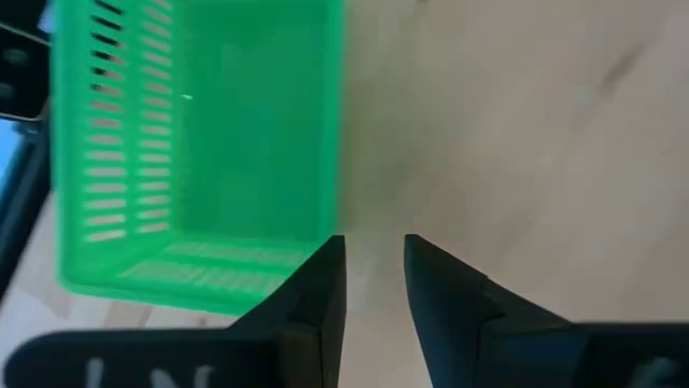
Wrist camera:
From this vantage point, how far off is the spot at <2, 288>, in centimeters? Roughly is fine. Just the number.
21
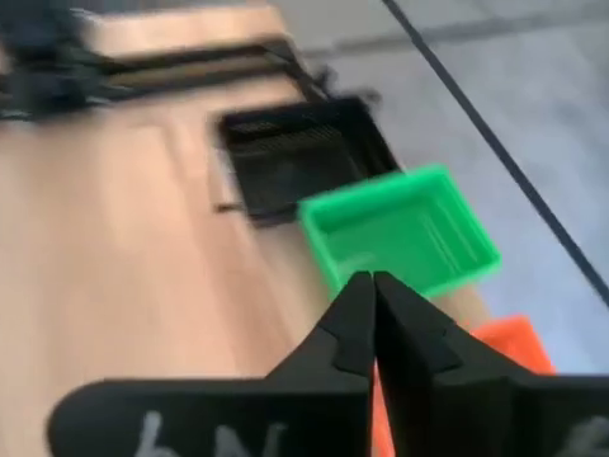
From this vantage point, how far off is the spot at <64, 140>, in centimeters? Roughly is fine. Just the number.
60
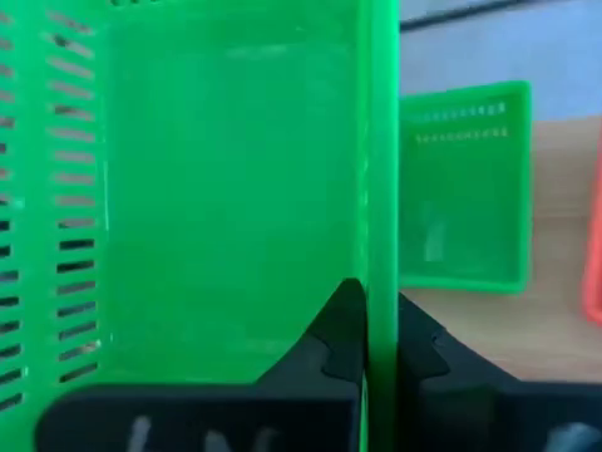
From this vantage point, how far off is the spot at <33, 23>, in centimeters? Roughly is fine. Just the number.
16
